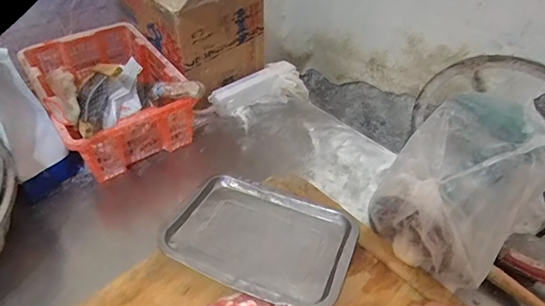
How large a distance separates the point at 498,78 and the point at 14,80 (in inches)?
36.19

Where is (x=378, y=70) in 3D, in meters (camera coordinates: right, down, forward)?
(0.288, -0.224, 1.084)

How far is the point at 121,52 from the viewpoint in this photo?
0.99 meters

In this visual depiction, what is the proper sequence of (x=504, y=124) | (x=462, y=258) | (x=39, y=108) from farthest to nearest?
(x=39, y=108) → (x=504, y=124) → (x=462, y=258)

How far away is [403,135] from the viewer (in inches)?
45.75

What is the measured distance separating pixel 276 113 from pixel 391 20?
36.9 centimetres

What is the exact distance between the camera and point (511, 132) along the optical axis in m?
0.58

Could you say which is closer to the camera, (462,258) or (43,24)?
(462,258)

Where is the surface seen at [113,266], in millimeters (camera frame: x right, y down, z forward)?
(-316, 225, 811)

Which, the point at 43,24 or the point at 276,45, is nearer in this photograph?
the point at 43,24

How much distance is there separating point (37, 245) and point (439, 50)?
0.91 metres

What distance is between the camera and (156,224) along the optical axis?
867mm

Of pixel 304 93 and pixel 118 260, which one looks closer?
pixel 118 260

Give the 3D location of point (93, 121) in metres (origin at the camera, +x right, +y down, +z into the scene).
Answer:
(-0.329, -0.057, 0.748)

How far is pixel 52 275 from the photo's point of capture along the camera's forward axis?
2.414 ft

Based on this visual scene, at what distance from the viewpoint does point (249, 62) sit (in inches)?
38.12

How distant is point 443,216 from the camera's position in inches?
20.44

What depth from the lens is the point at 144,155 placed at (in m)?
0.80

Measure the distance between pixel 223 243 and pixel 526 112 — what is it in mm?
488

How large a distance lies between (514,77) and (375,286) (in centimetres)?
56.5

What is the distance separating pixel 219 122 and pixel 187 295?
1.478 ft

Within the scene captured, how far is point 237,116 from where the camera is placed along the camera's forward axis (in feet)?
3.02

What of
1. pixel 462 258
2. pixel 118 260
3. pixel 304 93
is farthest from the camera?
pixel 304 93
